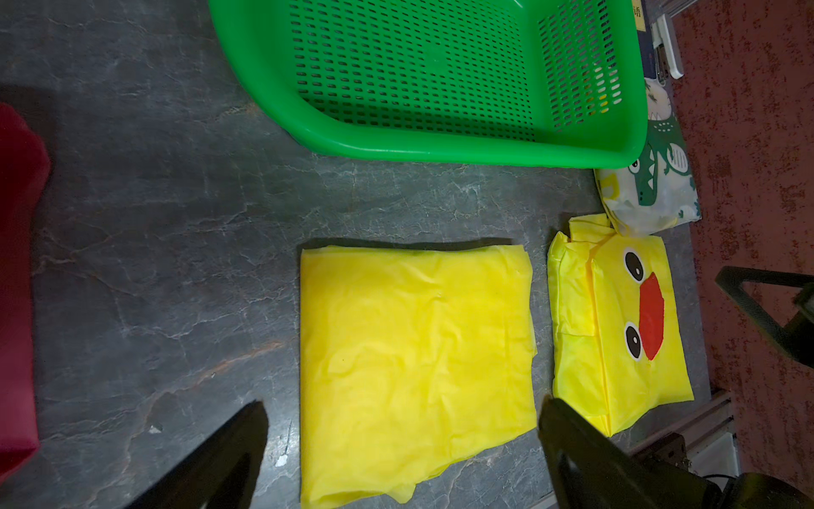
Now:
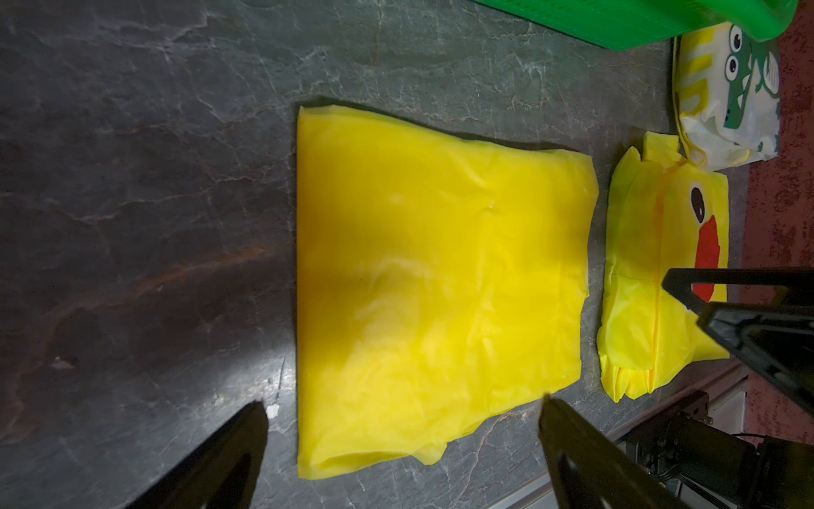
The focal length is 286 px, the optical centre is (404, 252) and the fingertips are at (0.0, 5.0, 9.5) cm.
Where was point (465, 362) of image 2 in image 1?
[427, 416]
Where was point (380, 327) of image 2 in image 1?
[358, 393]
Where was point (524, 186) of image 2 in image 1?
[464, 277]
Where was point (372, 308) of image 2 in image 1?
[351, 379]
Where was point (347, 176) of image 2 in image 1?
[333, 290]
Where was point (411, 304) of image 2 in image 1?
[380, 374]
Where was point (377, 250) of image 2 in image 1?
[354, 338]
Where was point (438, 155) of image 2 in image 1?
[395, 268]
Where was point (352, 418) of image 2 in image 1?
[339, 463]
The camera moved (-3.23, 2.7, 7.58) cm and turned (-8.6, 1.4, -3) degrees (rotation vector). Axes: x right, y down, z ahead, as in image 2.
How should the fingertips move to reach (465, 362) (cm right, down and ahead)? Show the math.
Match in image 1: (427, 416)
Lens distortion: small
With the camera's turn undone = (427, 416) rotated by (8.6, -1.4, 3) degrees = (412, 364)
Parallax in x = 412 - 465 = -53 px
Pixels from centre = 412 - 404 = 8 px
Depth = (focal length * move right - pixels from centre * move ahead) / parallax = (286 * (-3.23) - 8 * 7.58) / (-53) = (-923.78 - 60.64) / (-53) = -984.42 / (-53) = 18.6 cm
Right of the camera: about 4.0 cm
Down from the camera: about 6.7 cm
Offset = (right, down, depth) - fingertips = (4.0, 6.7, 18.6) - (0.0, 5.0, 9.5) = (4.0, 1.7, 9.1) cm
Between the fingers? no
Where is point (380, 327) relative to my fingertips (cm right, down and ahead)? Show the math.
Match in image 1: (358, 393)
Lens distortion: small
With the camera's turn undone = (358, 393) rotated by (8.6, -1.4, 3) degrees = (348, 341)
Parallax in x = 348 - 380 = -32 px
Pixels from centre = 348 - 404 = -56 px
Depth = (focal length * move right - pixels from centre * move ahead) / parallax = (286 * (-3.23) - (-56) * 7.58) / (-32) = (-923.78 - (-424.48)) / (-32) = -499.3 / (-32) = 15.6 cm
Right of the camera: about -1.3 cm
Down from the camera: about 3.9 cm
Offset = (right, down, depth) - fingertips = (-1.3, 3.9, 15.6) - (0.0, 5.0, 9.5) = (-1.3, -1.1, 6.1) cm
Between the fingers? no
